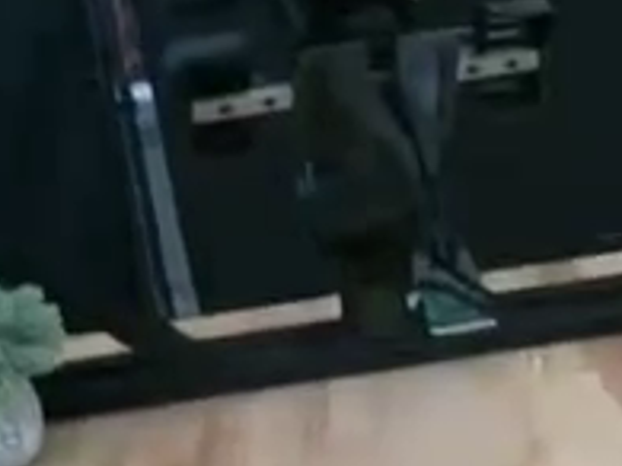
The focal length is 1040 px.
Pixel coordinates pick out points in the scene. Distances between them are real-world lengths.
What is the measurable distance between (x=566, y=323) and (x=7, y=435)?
0.386 metres

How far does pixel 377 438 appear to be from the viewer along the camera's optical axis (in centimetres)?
62.9

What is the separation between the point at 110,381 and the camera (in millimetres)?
745

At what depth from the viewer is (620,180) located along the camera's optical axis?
4.908 ft

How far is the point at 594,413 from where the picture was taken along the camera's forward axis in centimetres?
61.2

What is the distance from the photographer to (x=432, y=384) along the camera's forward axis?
69.2 centimetres

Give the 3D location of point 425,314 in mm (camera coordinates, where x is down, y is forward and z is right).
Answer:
(60, 750, 84)

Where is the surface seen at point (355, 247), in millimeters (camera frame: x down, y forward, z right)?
(11, 725, 32)

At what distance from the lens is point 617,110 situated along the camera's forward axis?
147.3cm

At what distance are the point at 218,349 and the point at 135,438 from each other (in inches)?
3.68

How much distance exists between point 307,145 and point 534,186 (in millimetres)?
1043

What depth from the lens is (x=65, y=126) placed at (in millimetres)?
1433

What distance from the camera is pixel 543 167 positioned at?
1.481 metres

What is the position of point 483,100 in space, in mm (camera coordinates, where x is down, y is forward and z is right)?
(-65, 522, 86)

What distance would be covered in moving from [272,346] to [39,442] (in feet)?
0.573

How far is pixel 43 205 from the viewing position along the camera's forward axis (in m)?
1.463
